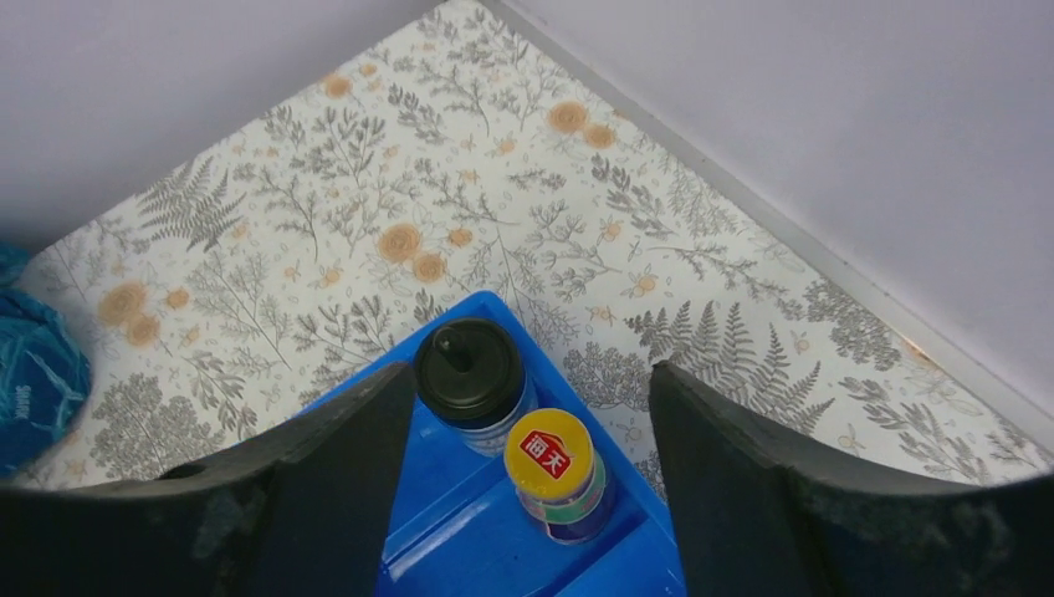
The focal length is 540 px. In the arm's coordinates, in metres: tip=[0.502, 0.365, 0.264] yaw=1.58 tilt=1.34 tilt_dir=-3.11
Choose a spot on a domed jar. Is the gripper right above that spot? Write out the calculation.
Domed jar: at (469, 367)
Going straight down, the gripper lands at: (548, 423)
Gap right in the picture ≈ -0.050 m
Gap up in the picture ≈ 0.051 m
Picture right, in the arm's axes = (cos(yaw), sin(yaw)) = (cos(1.58), sin(1.58)) = (-0.009, 1.000)
Picture up, in the arm's axes = (-sin(yaw), cos(yaw)) = (-1.000, -0.009)
Move = gap right × picture right + gap up × picture up = -0.050 × (-0.009, 1.000) + 0.051 × (-1.000, -0.009) = (-0.051, -0.050) m
Goal = tip + move = (0.502, 0.365) + (-0.051, -0.050) = (0.451, 0.315) m
Length of the move = √((-0.051)² + (-0.050)²) = 0.071 m
Lined up (within 0.02 m)? 0.071 ≥ 0.02, so no
